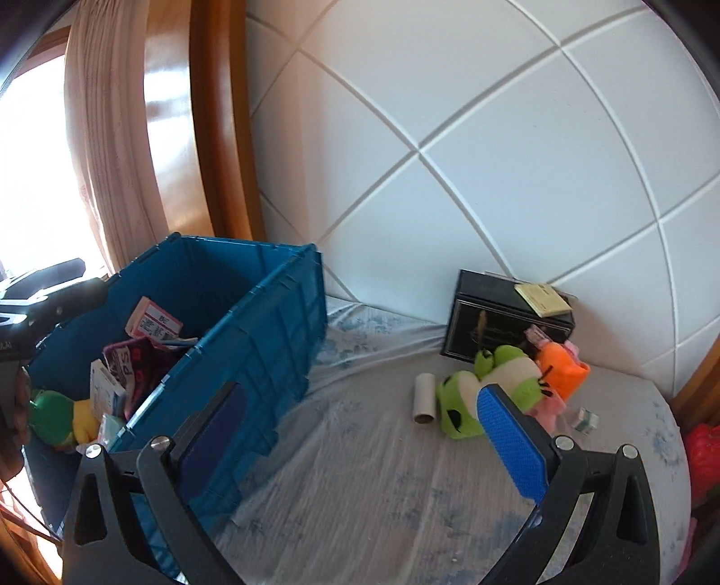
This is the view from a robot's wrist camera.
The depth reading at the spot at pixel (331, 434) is 493 mm.
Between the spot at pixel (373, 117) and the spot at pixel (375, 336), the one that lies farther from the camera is the spot at pixel (375, 336).
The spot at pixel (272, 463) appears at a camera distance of 439 mm.
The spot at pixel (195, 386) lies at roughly 241 mm from the camera.
